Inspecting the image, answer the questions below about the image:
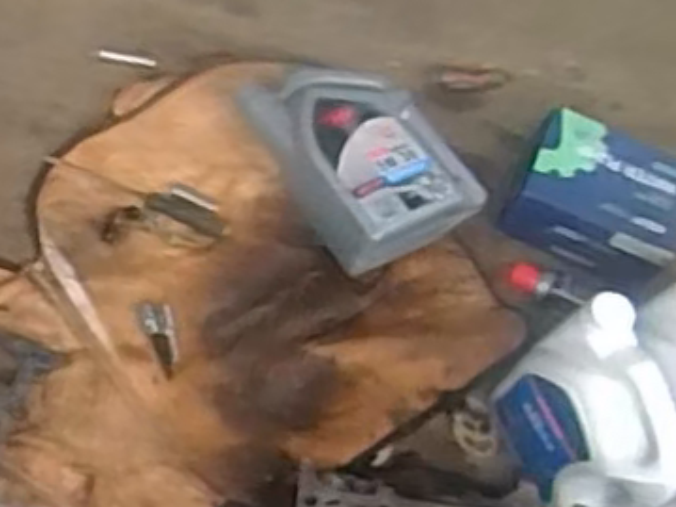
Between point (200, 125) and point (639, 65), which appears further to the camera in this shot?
point (639, 65)

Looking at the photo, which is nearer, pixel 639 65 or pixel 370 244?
pixel 370 244

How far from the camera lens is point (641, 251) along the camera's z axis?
157.4 centimetres

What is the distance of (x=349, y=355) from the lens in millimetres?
1480

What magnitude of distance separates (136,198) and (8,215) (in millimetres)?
165

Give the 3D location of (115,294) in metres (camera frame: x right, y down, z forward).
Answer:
(-0.278, 0.052, 1.455)

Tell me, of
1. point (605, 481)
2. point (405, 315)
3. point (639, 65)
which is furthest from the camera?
point (639, 65)

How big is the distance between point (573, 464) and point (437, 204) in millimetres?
355

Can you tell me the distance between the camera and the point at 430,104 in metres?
1.658

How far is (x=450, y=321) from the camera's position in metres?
1.510

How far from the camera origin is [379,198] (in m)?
1.440

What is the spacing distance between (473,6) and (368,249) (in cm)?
44.1

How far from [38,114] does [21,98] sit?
36 mm

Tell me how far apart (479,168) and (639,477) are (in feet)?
1.610

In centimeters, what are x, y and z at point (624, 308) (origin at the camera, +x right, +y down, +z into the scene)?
(31.0, 5.9, 130.8)

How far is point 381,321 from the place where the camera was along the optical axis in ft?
4.947

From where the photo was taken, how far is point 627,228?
1562mm

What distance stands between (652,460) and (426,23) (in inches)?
27.58

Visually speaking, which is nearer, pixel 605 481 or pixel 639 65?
pixel 605 481

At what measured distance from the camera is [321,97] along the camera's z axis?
61.01 inches

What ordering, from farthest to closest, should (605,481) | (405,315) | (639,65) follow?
(639,65)
(405,315)
(605,481)

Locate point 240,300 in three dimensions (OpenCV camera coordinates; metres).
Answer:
(-0.124, 0.060, 1.485)

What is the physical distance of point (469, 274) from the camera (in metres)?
1.574
